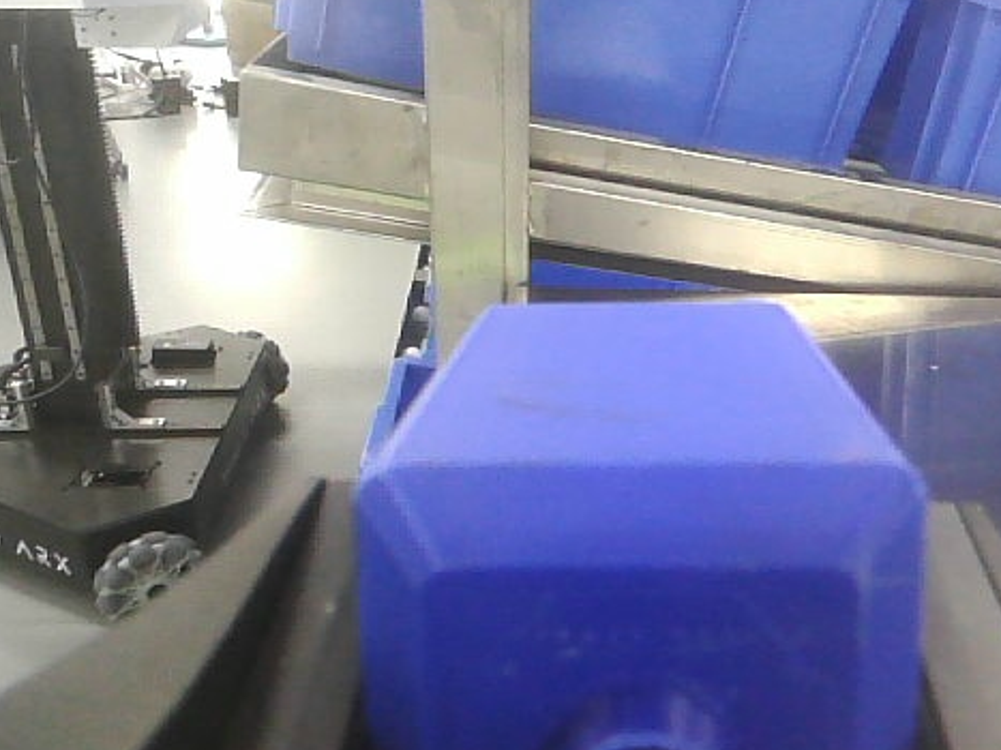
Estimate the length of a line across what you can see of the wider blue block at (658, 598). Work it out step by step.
Real span ≈ 4.1 cm
Opposite edges: (361, 598), (922, 598)
Apparent span = 922 − 361 = 561 px
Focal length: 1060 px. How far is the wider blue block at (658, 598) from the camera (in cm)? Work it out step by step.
Depth = focal length × real span / apparent span = 1060 × 4.1 / 561 = 7.7 cm
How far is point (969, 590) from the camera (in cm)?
9.6
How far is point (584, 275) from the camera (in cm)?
72.5
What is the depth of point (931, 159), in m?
0.787
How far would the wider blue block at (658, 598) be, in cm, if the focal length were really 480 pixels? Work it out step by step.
Depth = focal length × real span / apparent span = 480 × 4.1 / 561 = 3.5 cm
